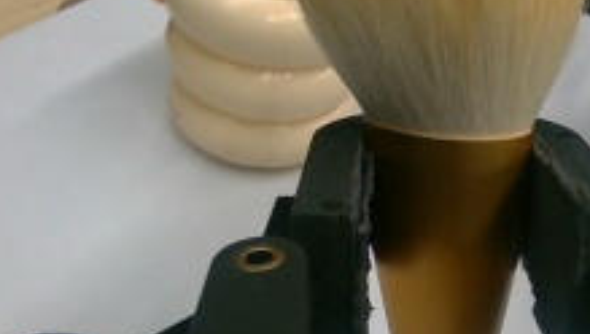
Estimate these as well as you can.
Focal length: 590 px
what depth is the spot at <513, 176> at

7.8 cm

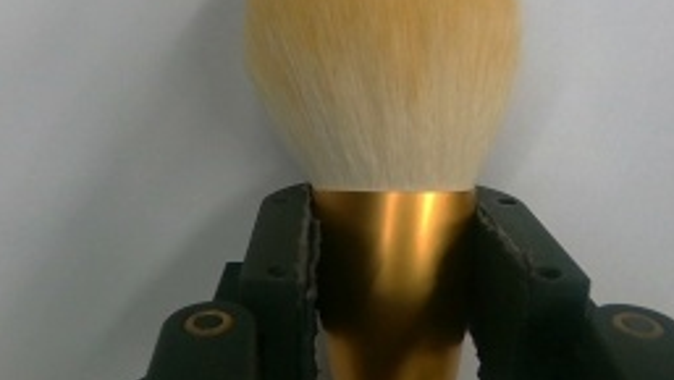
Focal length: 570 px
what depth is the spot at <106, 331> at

11.8 cm

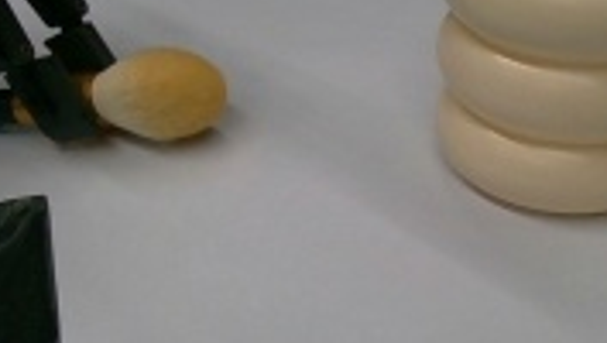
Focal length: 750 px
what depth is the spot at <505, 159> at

27.2 cm

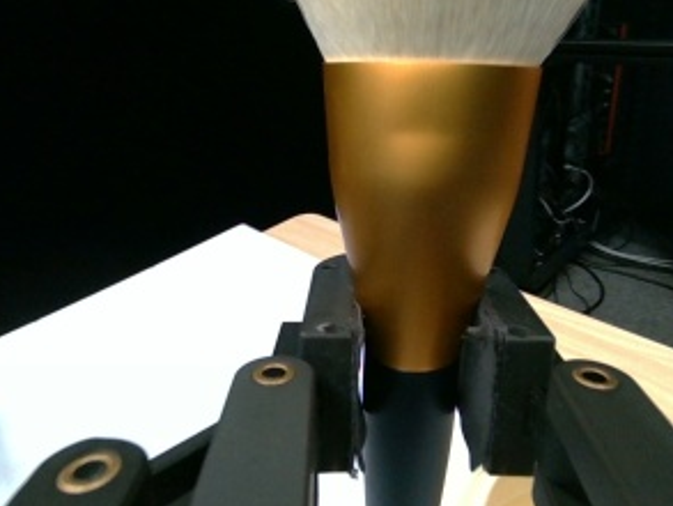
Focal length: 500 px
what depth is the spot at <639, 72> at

144.2 cm

